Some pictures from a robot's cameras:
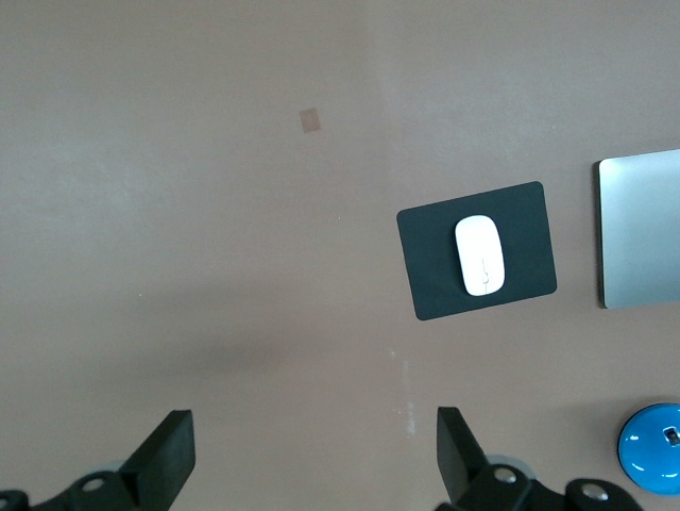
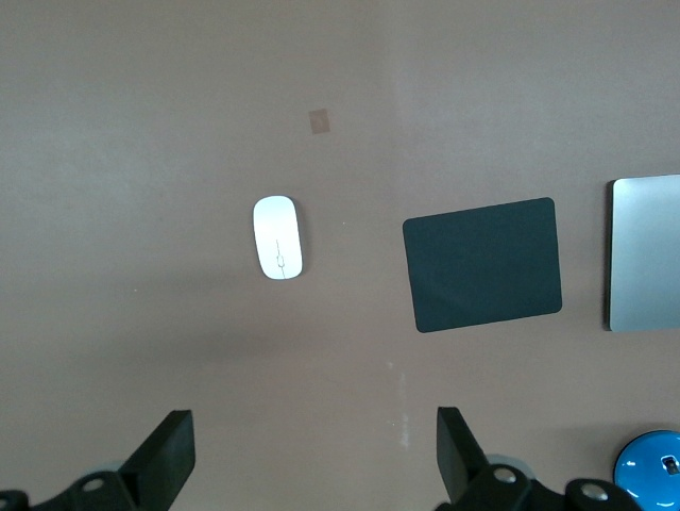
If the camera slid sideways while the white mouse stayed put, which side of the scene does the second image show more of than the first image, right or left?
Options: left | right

right

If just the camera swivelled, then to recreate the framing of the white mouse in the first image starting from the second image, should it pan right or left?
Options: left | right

left

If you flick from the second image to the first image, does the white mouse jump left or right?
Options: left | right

right

